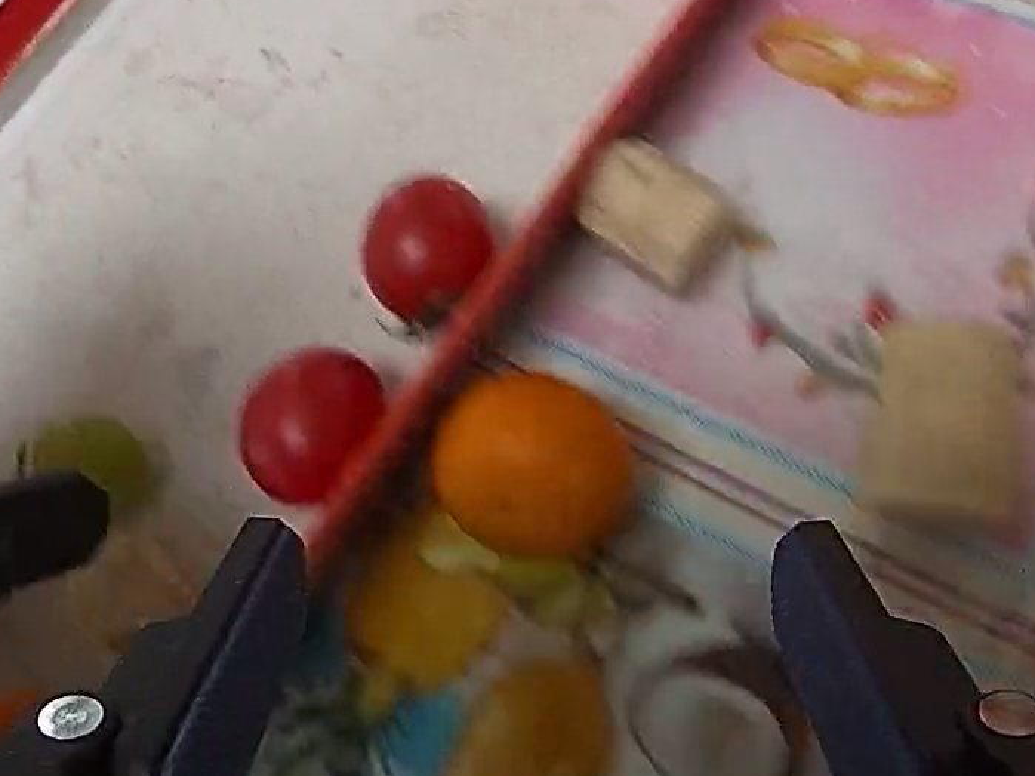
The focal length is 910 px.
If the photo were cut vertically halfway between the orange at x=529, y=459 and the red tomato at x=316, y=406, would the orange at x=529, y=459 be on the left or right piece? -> Right
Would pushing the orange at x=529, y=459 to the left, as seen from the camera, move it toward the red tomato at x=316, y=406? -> Yes
